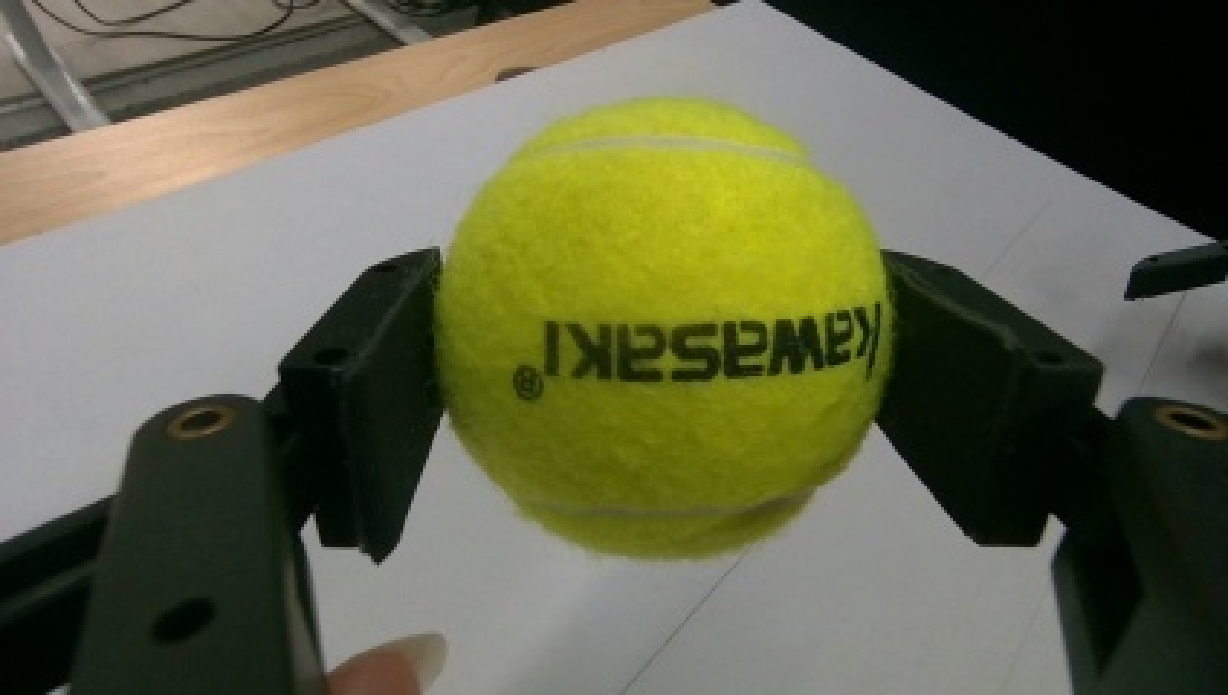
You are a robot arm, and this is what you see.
Quick check: width of the tennis ball in centimeters? Just the number.
5.3
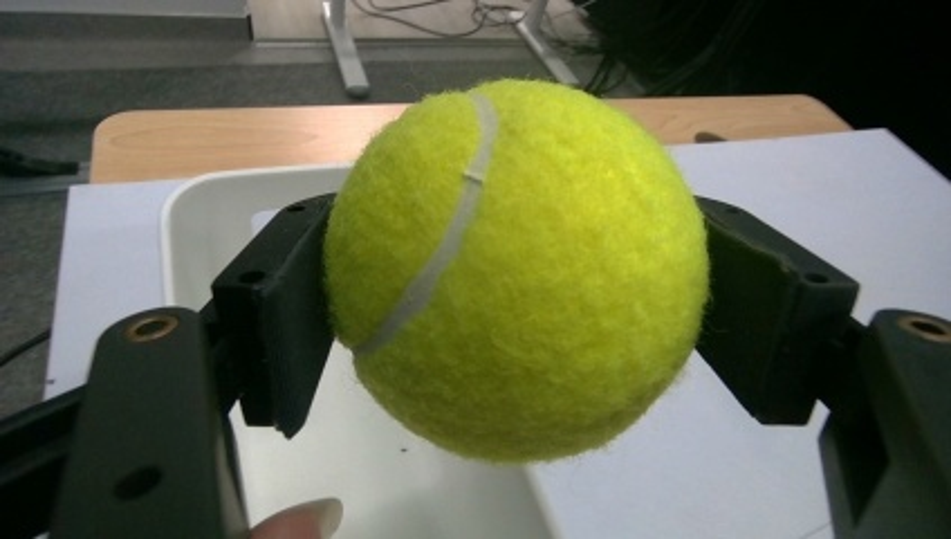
Quick check: width of the yellow-green tennis ball in centimeters? Just the number.
5.6
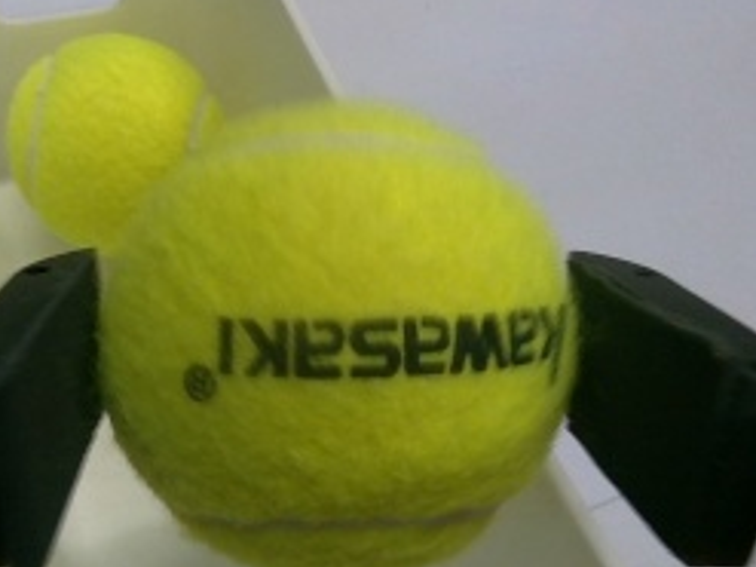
Quick check: width of the fuzzy yellow-green tennis ball seen at (338,347) in centimeters? Just the number.
5.2
